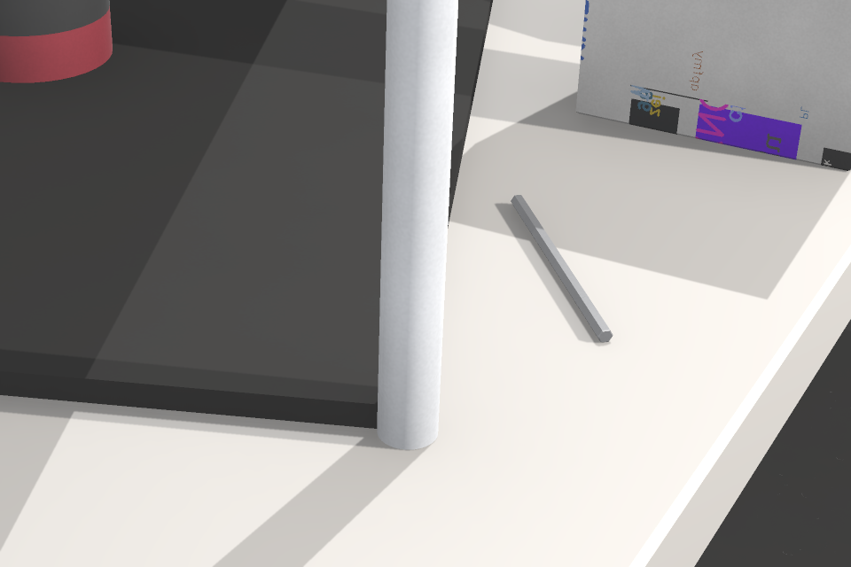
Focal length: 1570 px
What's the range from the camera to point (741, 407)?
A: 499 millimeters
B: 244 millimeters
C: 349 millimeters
C
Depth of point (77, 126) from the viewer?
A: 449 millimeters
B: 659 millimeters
A
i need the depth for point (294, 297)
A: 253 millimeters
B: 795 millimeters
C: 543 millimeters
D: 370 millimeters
D
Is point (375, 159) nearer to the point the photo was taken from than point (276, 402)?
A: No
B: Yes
A
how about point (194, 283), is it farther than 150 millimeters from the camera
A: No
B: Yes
B
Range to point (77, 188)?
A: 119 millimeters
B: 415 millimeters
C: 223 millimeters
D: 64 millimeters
B
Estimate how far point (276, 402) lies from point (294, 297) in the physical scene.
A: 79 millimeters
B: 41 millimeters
B
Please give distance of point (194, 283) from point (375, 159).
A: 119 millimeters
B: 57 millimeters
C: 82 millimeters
C
